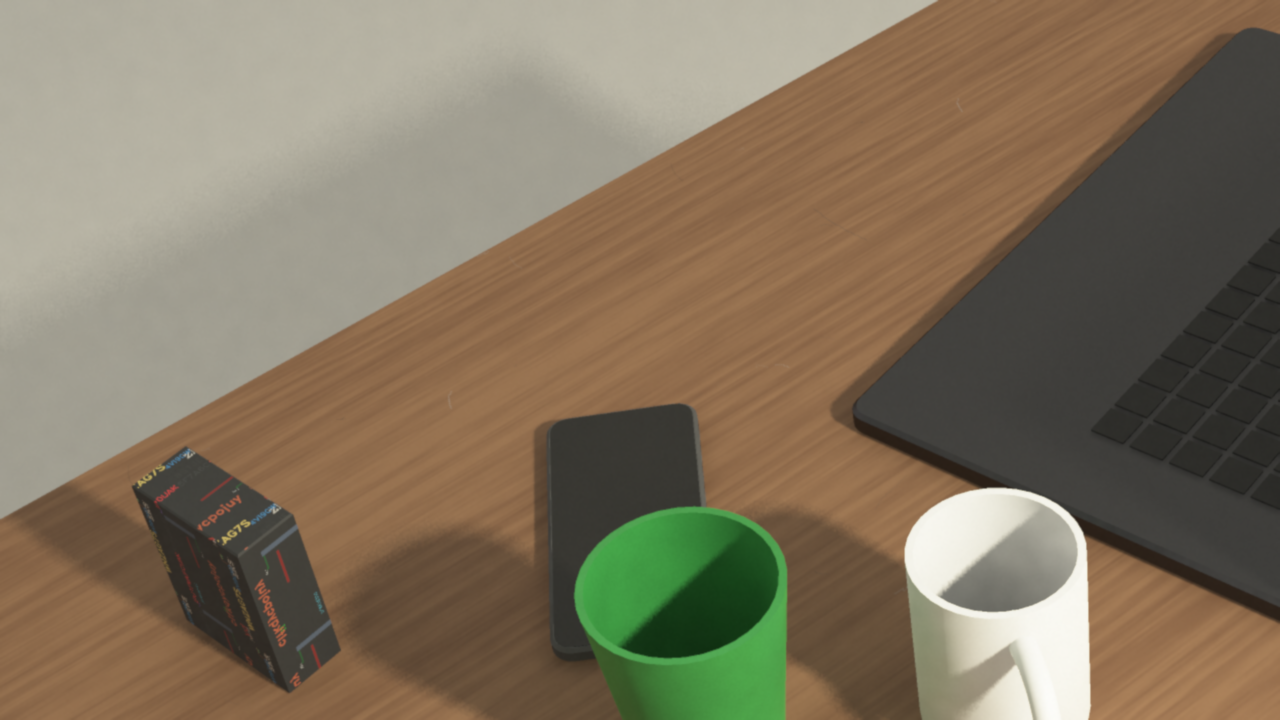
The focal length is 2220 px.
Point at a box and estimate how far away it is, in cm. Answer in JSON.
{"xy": [238, 567], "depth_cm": 87.8}
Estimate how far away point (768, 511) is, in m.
0.965
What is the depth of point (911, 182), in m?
1.127
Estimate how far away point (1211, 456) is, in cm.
93.2
